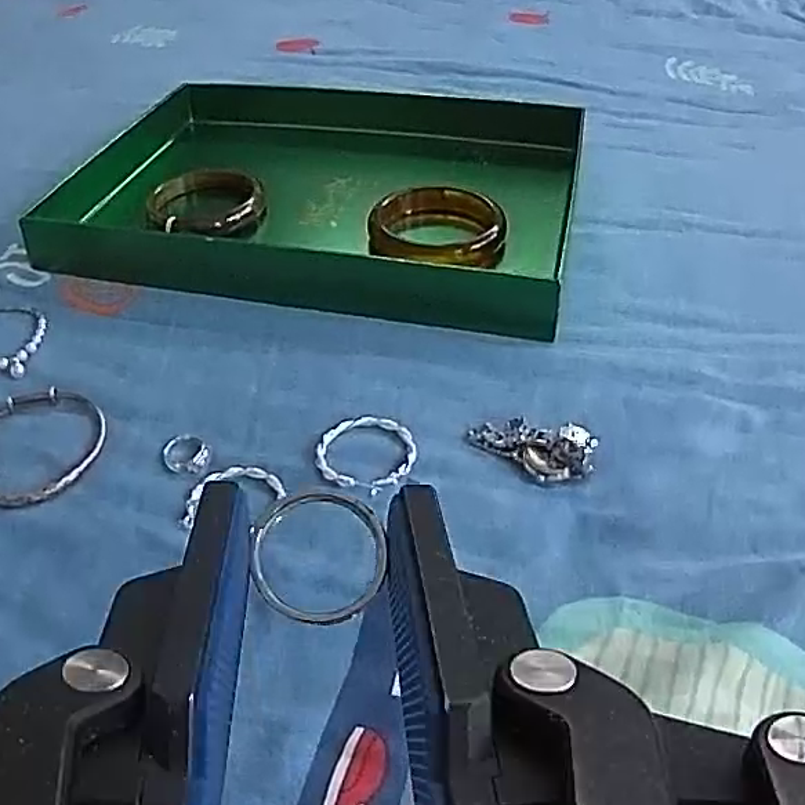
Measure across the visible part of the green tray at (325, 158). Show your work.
Actual size: about 30.4 cm
Edges: (88, 161), (567, 225)
Size in pixels = sqrt((567 - 88)^2 + (225 - 161)^2) = 483 px
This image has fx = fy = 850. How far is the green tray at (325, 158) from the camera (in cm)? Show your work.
Distance = focal length * actual size / size in pixels = 850 * 30.4 / 483 = 53.5 cm
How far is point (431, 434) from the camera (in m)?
0.347
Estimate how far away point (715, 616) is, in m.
0.257
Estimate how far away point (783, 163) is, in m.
0.546
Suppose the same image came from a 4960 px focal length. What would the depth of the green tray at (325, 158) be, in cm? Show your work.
Distance = focal length * actual size / size in pixels = 4960 * 30.4 / 483 = 312.2 cm
